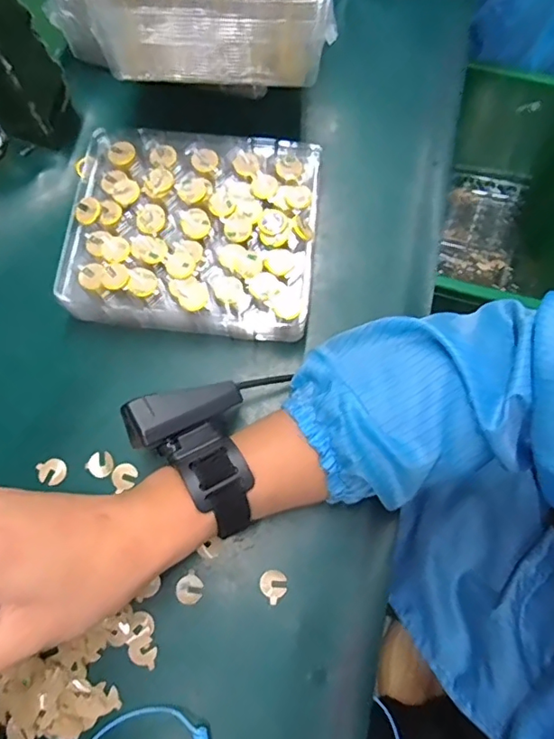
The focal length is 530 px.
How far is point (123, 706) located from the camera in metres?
0.330

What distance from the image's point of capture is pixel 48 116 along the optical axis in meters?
0.409

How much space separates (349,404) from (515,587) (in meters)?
0.254

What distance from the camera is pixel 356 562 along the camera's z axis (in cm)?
35.7

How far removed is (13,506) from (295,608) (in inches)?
7.29

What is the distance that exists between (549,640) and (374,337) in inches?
11.46

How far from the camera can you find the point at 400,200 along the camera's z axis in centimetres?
43.7

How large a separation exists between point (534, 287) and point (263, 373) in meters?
0.507

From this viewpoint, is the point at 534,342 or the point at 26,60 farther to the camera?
the point at 26,60

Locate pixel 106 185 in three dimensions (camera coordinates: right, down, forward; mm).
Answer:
(-124, -134, 389)

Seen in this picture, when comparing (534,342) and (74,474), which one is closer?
(534,342)

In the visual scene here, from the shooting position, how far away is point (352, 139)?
18.35 inches

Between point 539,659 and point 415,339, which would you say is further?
point 539,659

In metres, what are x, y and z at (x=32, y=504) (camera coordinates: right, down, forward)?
(-0.121, 0.067, 0.265)

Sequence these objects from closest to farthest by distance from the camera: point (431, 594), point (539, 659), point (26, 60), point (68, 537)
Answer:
point (68, 537)
point (26, 60)
point (539, 659)
point (431, 594)

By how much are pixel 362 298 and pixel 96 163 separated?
22.3 cm

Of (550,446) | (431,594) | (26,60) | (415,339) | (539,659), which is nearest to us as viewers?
(550,446)

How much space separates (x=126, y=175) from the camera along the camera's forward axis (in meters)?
0.391

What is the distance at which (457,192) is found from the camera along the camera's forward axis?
82.6cm

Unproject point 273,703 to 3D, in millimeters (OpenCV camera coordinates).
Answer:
(-2, 205, 328)

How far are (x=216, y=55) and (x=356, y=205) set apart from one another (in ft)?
0.510

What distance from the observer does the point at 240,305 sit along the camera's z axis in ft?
1.201

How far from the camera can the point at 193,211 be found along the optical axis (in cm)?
37.9
